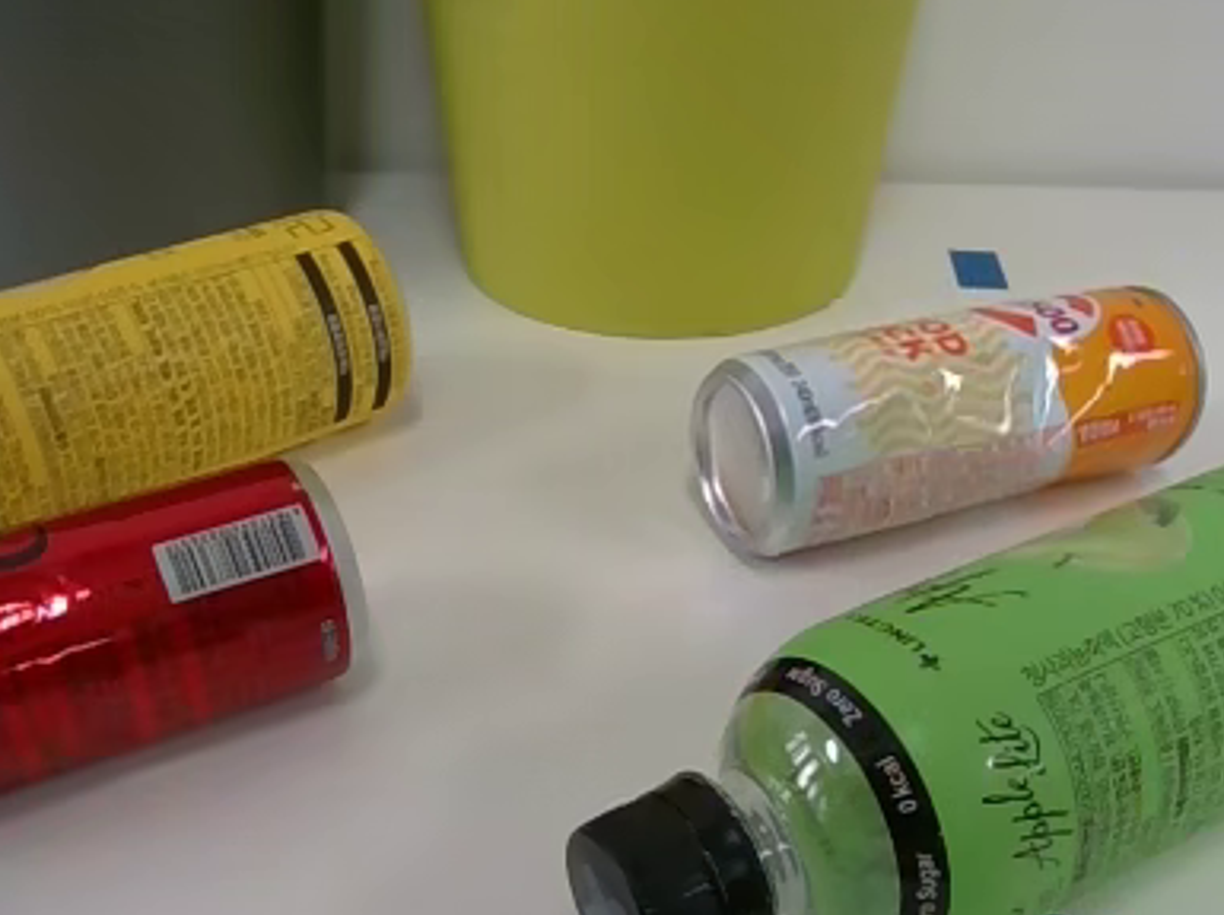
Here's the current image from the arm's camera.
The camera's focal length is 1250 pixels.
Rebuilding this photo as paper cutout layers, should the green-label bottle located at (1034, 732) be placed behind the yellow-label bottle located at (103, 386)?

no

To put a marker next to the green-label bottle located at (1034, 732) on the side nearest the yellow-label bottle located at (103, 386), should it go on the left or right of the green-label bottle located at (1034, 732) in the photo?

left

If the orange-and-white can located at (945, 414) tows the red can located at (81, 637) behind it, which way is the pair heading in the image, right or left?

right

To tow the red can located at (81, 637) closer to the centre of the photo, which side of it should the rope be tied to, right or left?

right

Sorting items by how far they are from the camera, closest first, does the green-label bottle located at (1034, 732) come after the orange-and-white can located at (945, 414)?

no

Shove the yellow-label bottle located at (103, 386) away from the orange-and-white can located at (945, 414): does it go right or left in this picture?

left

